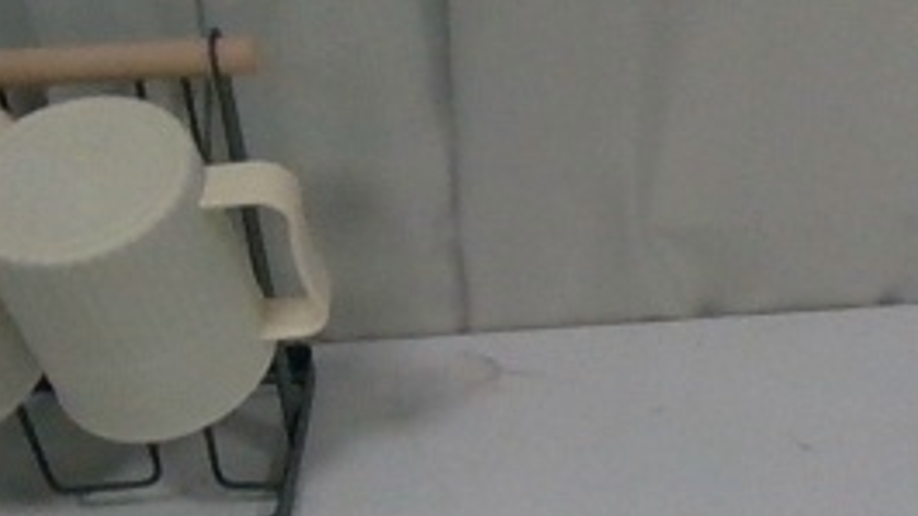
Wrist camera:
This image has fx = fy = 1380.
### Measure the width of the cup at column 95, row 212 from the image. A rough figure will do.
100 millimeters

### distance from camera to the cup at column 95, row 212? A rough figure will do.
427 millimeters

